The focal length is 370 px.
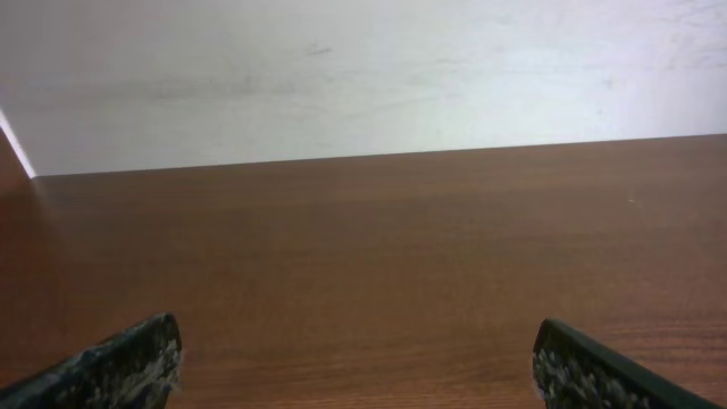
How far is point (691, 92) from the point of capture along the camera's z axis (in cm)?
58.5

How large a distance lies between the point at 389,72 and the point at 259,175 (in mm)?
259

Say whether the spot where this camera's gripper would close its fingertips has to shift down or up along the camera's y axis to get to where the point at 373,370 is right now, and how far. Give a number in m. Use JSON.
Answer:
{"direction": "down", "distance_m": 0.090}

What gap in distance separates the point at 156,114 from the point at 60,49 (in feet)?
0.491

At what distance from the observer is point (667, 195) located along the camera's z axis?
0.464 meters

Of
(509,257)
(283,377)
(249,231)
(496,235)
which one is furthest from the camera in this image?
(249,231)

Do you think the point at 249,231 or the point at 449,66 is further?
the point at 449,66

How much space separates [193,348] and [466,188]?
1.248ft

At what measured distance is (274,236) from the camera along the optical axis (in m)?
0.438

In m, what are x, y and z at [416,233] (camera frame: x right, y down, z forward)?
(0.060, 0.032, 0.426)

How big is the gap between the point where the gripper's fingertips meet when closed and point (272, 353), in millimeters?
228

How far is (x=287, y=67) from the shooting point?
558 millimetres

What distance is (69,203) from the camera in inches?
21.46

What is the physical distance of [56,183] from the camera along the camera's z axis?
2.001 feet

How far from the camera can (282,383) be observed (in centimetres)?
27.1

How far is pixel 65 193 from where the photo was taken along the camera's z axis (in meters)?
0.573

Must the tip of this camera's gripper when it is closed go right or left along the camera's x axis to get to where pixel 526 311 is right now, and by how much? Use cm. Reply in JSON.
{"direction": "right", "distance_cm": 14.0}

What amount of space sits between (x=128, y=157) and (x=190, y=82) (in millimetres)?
183

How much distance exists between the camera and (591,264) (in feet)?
1.188

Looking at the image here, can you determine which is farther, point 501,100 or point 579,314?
point 501,100

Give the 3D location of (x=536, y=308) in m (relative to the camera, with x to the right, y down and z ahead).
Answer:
(0.150, 0.090, 0.319)

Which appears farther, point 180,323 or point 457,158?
point 457,158

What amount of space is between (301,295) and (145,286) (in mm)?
164

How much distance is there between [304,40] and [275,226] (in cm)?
28.2

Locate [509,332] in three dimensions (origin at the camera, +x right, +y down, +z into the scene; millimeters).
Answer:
(118, 103, 299)

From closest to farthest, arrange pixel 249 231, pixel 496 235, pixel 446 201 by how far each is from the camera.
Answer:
pixel 496 235 < pixel 249 231 < pixel 446 201

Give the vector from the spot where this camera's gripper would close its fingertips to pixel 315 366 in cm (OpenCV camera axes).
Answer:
(-3.7, 9.0, 18.7)
